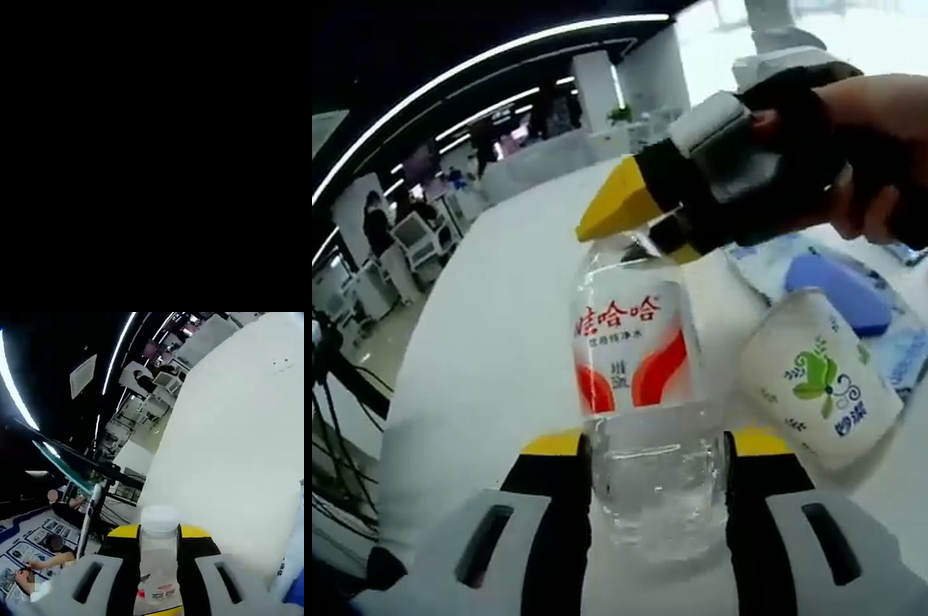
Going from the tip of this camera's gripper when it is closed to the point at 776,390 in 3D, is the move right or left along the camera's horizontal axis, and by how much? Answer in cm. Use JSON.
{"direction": "right", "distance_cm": 5.9}

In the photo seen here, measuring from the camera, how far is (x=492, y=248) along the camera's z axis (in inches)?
19.78

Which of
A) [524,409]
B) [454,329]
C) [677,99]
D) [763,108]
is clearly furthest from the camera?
[677,99]

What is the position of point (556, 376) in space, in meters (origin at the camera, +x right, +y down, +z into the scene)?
(-0.051, 0.054, 0.207)

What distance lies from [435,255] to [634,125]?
2.64 metres

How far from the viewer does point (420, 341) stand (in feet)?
1.05

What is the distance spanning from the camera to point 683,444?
0.08 meters

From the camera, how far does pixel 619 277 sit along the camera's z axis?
0.10m

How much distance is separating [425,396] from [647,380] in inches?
10.88

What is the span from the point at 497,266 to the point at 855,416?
0.47 m

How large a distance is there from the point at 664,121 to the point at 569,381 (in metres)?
3.24

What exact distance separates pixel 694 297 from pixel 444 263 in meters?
3.09

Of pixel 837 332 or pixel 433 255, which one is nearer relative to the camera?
pixel 837 332

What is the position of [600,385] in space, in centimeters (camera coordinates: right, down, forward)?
(-0.7, 2.7, 9.2)

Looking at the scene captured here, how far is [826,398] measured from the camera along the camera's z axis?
0.279 feet

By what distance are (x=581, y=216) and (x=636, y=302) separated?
0.42 meters

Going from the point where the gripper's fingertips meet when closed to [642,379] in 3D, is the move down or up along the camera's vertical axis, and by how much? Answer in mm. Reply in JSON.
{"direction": "up", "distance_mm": 30}

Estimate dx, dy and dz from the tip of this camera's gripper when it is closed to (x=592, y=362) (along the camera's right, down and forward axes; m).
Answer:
(-0.020, -0.035, -0.027)

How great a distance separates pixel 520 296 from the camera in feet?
1.05

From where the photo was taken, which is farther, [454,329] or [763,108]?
[454,329]

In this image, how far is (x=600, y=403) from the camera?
0.09m

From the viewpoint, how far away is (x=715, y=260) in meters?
0.26

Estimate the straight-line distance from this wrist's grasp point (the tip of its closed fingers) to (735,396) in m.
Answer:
0.07

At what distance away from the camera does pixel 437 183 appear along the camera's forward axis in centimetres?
251.8

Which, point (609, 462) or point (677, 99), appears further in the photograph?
point (677, 99)

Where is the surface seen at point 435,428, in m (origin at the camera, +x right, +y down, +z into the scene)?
(-0.179, 0.110, 0.196)

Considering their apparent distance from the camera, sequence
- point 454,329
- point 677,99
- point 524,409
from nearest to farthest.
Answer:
point 524,409 → point 454,329 → point 677,99
